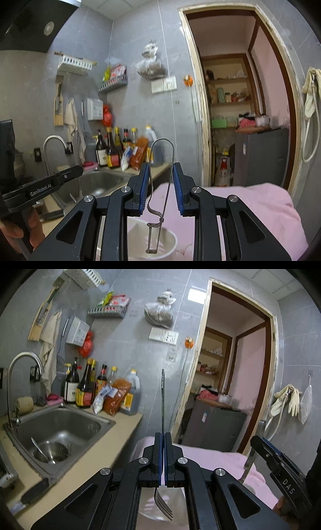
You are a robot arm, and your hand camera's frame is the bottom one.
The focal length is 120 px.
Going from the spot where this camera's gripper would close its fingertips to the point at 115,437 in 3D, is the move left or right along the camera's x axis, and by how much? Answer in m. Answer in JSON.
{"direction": "left", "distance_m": 0.168}

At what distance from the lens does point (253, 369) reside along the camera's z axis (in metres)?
1.168

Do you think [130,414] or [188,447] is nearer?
[188,447]

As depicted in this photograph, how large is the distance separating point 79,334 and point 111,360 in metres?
0.282

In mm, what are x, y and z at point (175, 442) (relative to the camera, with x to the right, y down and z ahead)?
(215, 556, 1757)

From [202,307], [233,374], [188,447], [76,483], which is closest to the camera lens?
[76,483]

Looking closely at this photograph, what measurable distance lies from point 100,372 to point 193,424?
46.30 inches

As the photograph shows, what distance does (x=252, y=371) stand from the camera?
117.2 centimetres

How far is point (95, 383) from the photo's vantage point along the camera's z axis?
676mm

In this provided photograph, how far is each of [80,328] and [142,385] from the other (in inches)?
20.86

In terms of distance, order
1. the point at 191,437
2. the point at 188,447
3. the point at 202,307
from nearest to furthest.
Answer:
the point at 188,447
the point at 202,307
the point at 191,437

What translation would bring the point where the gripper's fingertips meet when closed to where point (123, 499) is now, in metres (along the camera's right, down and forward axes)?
(-0.018, 0.011, -0.086)

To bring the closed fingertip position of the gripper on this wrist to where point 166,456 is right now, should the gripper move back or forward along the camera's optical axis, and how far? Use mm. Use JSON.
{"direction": "back", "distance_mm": 44}

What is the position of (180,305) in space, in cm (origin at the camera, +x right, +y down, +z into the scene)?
(13.1, -65.6, 61.8)

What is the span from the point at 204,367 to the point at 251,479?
76.08 inches

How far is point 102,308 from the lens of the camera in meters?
0.530

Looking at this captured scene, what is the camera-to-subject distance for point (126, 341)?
0.681 meters

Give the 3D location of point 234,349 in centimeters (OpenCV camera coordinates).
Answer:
(124.7, -92.5, 165.6)

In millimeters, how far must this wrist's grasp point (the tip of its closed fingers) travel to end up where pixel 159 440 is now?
24

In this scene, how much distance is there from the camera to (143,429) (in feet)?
2.594

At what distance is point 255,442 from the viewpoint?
0.426 feet

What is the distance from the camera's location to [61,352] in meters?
0.479

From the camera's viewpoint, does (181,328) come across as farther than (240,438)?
No

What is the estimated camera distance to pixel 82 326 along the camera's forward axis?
1.635 feet

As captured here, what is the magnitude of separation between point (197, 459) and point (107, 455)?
0.299 metres

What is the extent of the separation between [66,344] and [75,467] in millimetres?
666

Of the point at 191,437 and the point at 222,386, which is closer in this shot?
the point at 191,437
